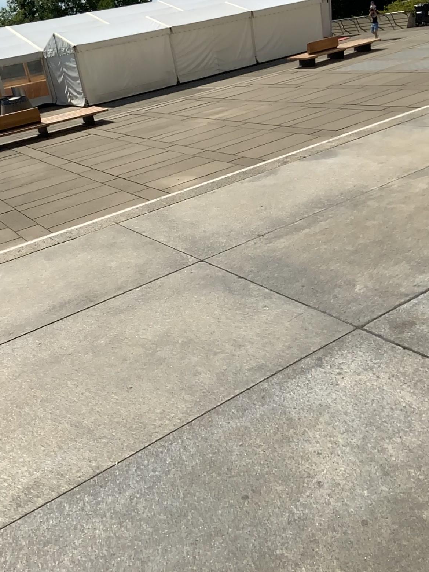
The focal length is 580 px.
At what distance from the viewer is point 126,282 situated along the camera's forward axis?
3737 mm

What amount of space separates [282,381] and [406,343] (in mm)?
566

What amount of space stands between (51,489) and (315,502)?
0.93 m

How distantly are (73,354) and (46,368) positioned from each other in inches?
6.1

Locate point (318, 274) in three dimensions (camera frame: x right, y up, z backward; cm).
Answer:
(58, 6, -323)

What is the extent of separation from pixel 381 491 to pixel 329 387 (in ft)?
1.89

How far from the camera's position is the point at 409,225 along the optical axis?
362 cm

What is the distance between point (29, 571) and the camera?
1786mm

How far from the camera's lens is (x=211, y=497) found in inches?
76.2

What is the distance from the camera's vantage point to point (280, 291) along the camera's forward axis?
10.4 feet

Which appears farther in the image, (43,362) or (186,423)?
(43,362)

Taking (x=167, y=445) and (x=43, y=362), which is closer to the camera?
(x=167, y=445)

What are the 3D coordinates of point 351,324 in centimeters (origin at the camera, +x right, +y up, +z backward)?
(65, -18, -275)

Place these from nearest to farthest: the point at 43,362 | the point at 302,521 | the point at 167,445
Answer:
the point at 302,521
the point at 167,445
the point at 43,362

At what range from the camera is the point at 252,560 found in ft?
5.54

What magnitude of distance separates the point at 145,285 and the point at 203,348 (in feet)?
3.12

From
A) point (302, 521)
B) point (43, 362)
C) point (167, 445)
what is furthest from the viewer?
point (43, 362)

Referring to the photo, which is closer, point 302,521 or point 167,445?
point 302,521

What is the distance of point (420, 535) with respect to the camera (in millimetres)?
1680

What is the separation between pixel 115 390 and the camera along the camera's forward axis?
262 centimetres

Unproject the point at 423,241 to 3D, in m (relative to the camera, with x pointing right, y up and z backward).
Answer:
(1.22, 0.26, -3.39)

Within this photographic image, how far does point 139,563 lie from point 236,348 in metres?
1.17

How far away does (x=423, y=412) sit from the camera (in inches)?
83.8
